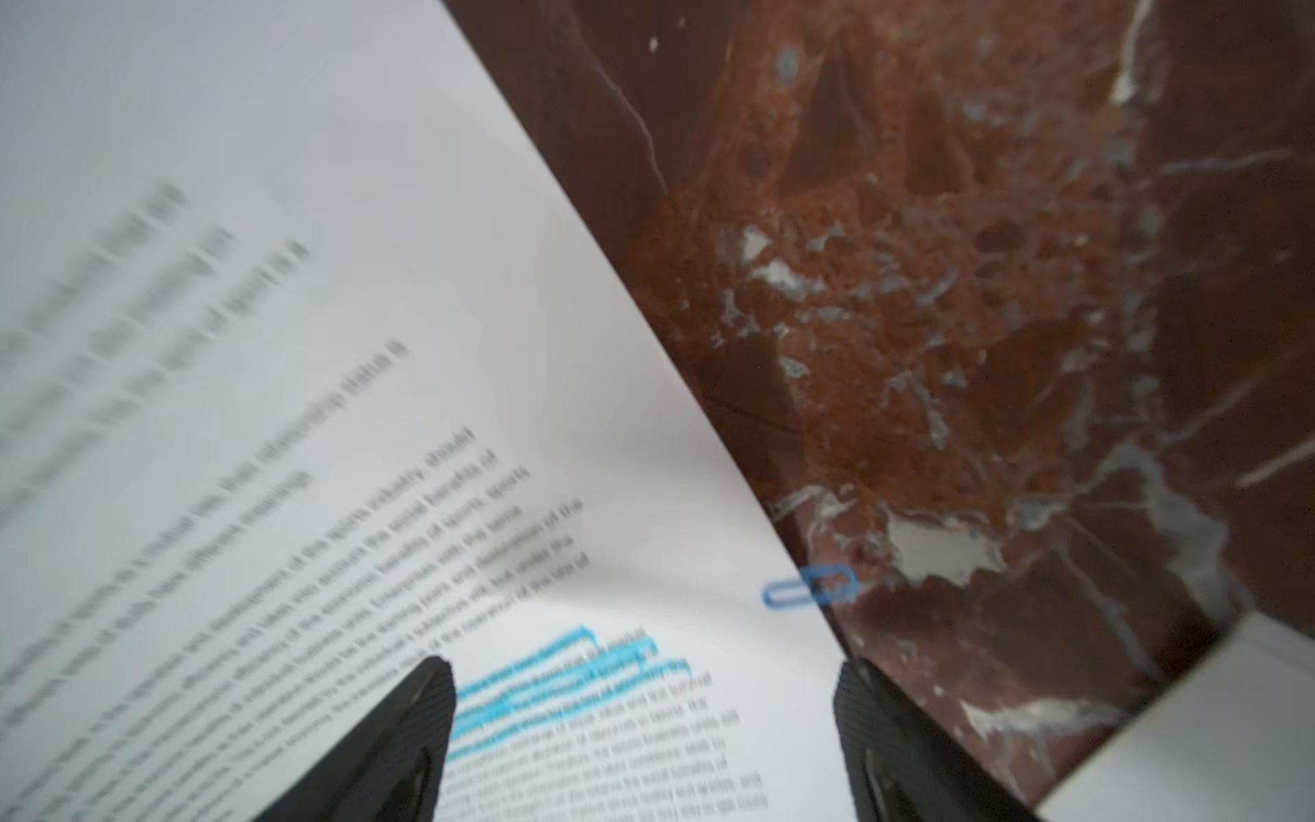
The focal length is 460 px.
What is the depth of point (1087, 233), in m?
0.078
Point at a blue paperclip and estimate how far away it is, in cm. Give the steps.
Pixel: (829, 594)
Opposite edges: (763, 590), (857, 581)
Size in the image = √((857 − 763)² + (590 − 581)²) = 94 px
Actual size ≈ 2.1 cm
Distance = focal length × actual size ÷ size in the image = 460 × 2.1 ÷ 94 = 10.3 cm
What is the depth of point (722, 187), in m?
0.096
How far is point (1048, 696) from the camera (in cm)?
9.6
